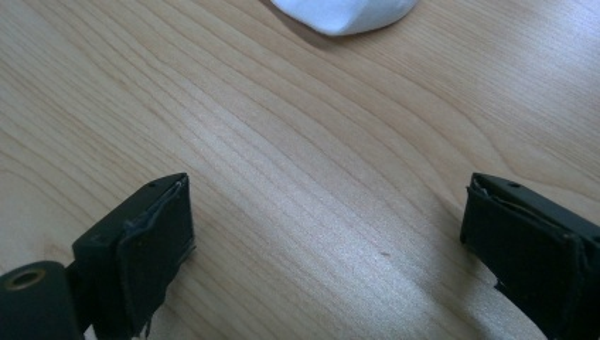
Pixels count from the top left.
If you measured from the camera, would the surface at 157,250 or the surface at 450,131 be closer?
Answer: The surface at 157,250, I think.
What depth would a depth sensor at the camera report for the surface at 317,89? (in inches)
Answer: About 5.0 in from the camera.
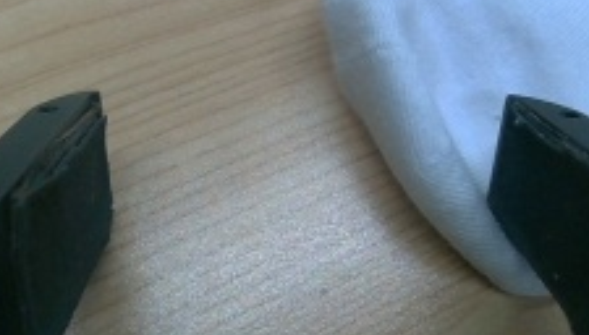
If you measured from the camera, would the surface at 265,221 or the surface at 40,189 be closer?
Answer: The surface at 40,189, I think.
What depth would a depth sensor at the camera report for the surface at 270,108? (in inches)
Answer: About 4.5 in from the camera.
